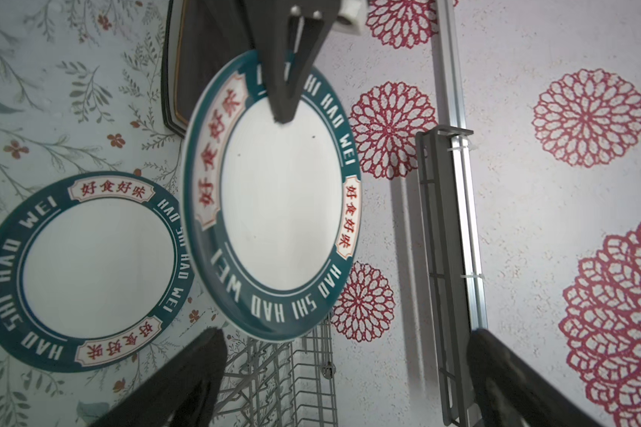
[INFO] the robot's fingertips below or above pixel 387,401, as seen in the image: Above.
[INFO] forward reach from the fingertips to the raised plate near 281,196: 11 centimetres.
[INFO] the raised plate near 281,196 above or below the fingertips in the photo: Above.
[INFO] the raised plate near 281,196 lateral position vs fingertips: Left by 5 centimetres.
